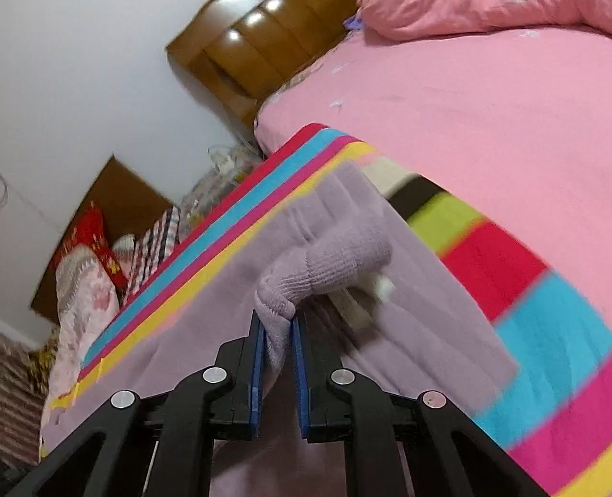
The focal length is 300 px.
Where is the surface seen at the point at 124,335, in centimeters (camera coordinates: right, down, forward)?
(-33.8, 16.6, 46.5)

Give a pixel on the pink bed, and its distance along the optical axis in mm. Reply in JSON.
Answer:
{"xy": [492, 112], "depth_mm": 325}

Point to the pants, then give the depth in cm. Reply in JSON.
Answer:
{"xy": [324, 260], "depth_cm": 13.0}

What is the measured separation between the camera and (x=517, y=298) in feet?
0.430

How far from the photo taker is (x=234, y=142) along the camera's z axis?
1.469 metres

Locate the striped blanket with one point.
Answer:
[563,327]

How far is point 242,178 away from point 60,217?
1.206 metres

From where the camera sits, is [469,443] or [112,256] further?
[112,256]

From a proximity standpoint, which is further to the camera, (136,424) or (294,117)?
(294,117)

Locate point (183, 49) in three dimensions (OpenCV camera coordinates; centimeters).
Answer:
(-53.7, -92.2, 104.7)

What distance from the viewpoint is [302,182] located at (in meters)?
0.359

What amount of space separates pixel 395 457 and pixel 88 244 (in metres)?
1.612

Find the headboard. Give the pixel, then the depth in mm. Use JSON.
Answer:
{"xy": [276, 21], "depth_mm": 1040}

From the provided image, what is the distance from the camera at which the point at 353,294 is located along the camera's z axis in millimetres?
146

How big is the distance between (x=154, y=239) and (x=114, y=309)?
0.446 metres

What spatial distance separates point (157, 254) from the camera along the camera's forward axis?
1.193 m

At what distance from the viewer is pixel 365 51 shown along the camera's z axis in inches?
32.23

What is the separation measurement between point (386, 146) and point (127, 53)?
1391mm

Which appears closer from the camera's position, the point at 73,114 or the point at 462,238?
the point at 462,238

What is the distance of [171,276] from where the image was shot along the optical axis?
0.462 metres

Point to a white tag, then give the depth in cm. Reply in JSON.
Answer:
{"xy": [384, 286], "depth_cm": 14.5}

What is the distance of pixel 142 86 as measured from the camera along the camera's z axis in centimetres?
114.3
